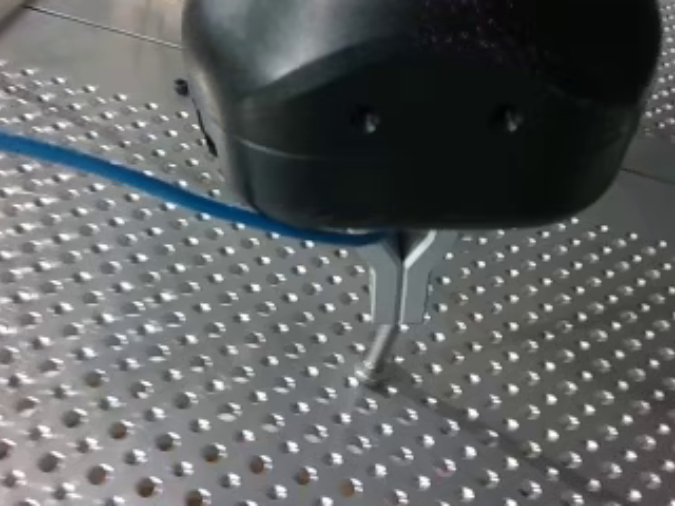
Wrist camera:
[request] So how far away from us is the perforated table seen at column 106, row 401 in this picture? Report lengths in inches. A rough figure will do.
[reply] 11 in
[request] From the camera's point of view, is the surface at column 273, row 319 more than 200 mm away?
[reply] Yes
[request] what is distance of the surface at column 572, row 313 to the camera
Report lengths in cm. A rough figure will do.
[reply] 36 cm
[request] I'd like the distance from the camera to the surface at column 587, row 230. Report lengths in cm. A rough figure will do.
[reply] 41 cm
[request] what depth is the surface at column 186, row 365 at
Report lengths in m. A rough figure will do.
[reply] 0.29 m
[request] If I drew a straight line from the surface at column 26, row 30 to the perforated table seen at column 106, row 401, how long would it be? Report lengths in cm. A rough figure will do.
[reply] 29 cm
